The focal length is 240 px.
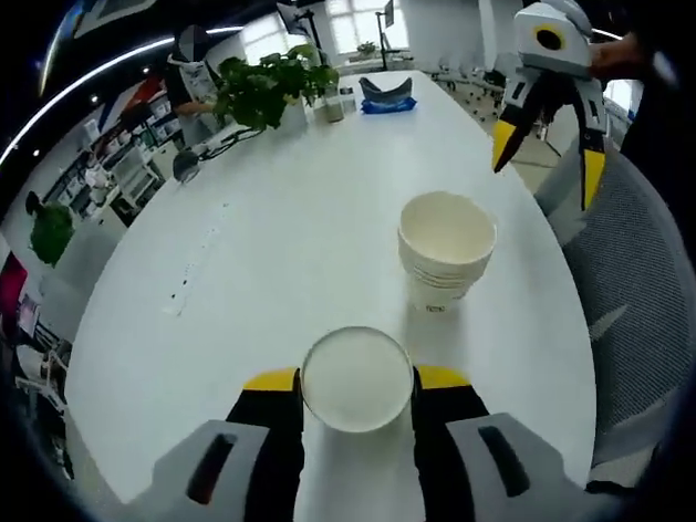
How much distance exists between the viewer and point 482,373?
0.603 ft

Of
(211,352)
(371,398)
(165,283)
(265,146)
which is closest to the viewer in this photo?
(371,398)

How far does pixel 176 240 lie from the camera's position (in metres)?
0.433

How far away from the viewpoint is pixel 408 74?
1168 mm

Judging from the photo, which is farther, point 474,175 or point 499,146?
point 474,175

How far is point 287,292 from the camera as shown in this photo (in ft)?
0.947

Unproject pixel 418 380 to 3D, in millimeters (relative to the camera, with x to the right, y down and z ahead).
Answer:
(31, 54, 91)

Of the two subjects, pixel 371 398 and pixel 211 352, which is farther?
pixel 211 352

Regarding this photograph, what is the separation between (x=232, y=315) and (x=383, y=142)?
0.476m

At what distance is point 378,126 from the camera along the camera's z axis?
1.850ft

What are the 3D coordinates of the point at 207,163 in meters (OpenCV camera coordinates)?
(-0.536, -0.370, 0.716)

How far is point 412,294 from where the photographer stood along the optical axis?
212 millimetres

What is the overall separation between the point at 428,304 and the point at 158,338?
15.94 inches

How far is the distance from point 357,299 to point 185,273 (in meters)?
0.325

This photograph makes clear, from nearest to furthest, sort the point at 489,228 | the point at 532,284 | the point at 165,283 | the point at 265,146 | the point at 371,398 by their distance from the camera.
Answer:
the point at 371,398
the point at 489,228
the point at 532,284
the point at 165,283
the point at 265,146

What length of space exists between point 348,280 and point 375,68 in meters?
3.645

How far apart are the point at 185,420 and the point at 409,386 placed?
30.1cm

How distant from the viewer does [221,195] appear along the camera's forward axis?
0.502 meters

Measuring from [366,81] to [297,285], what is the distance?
723 millimetres

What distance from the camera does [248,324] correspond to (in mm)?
270

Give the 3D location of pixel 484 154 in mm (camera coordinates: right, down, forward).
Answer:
(295, -232, 407)

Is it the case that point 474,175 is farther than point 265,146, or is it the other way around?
point 265,146

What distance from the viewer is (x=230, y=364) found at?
0.785 ft
